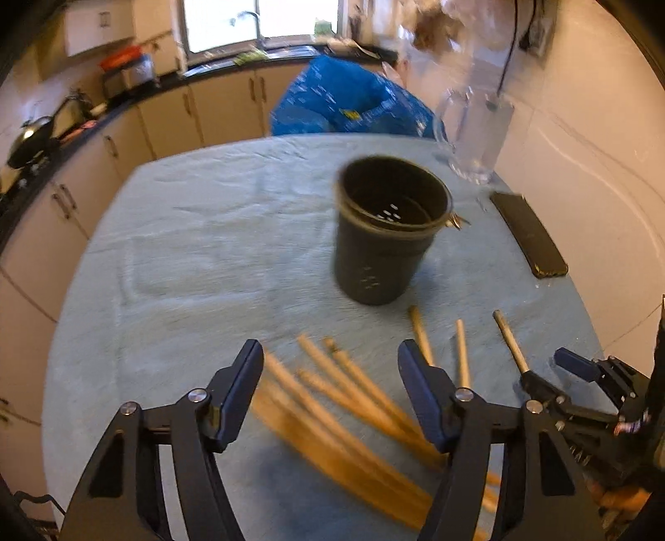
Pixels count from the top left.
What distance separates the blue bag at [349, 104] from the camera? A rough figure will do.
About 604 millimetres

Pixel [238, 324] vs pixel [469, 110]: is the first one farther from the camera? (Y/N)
N

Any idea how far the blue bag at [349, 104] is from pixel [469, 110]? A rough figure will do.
About 432 millimetres

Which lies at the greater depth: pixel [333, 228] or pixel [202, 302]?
Pixel [333, 228]

